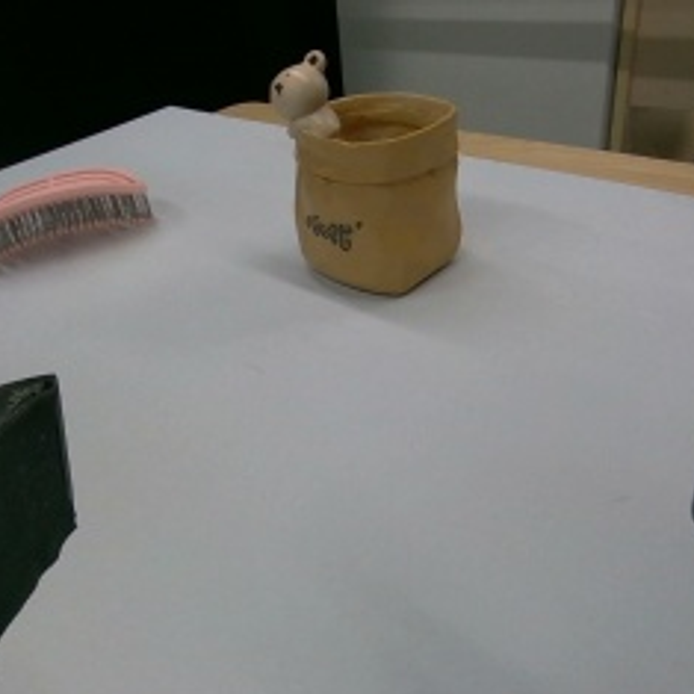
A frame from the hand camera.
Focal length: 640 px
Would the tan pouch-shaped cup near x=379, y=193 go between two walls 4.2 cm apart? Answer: No.
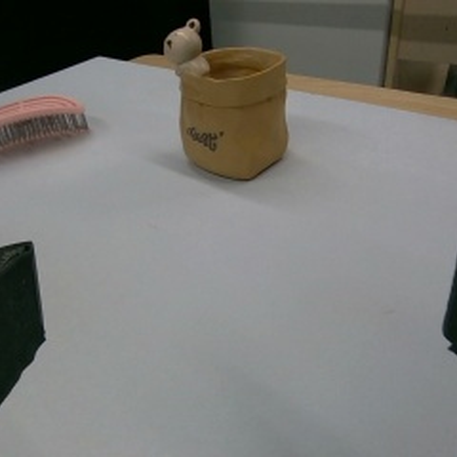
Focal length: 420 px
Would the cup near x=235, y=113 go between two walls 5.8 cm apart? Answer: No.
